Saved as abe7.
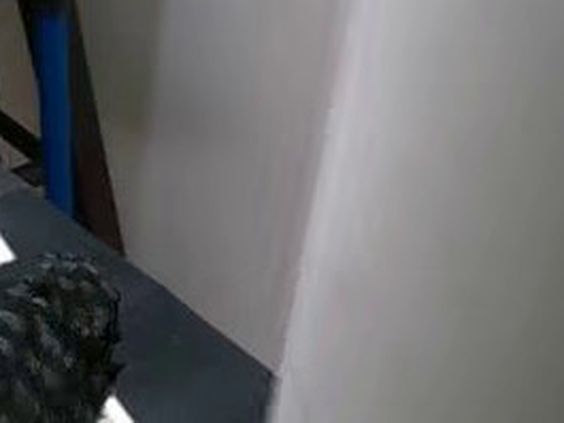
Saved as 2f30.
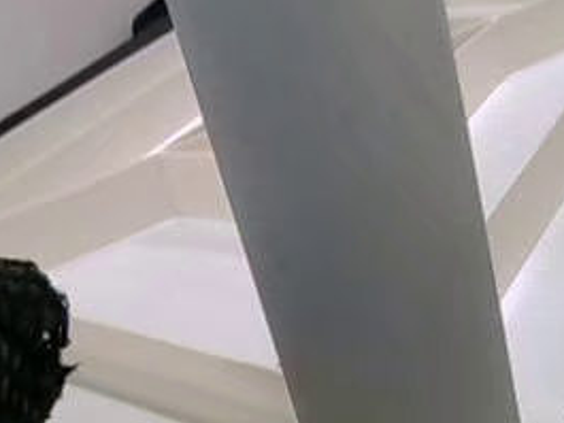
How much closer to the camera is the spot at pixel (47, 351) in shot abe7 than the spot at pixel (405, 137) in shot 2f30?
2.3 centimetres
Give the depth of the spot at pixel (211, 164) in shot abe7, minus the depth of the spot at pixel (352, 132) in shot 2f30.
76.6 centimetres
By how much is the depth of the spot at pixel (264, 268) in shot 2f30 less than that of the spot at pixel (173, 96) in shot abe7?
75.7 centimetres
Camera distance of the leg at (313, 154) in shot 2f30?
10.1 centimetres
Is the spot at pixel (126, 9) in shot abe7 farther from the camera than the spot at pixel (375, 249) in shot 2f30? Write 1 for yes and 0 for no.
1
